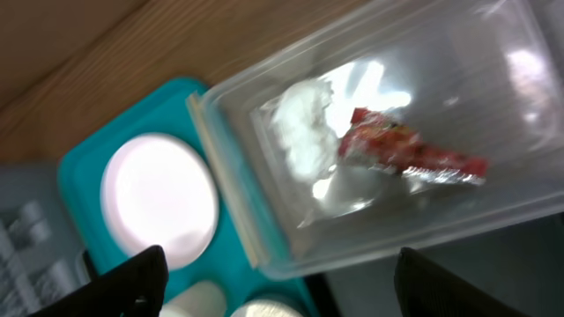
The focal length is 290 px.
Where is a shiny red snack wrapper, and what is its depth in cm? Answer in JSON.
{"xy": [382, 146], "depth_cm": 28.8}
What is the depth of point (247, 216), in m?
0.28
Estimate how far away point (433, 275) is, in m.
0.07
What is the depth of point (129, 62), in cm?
39.9
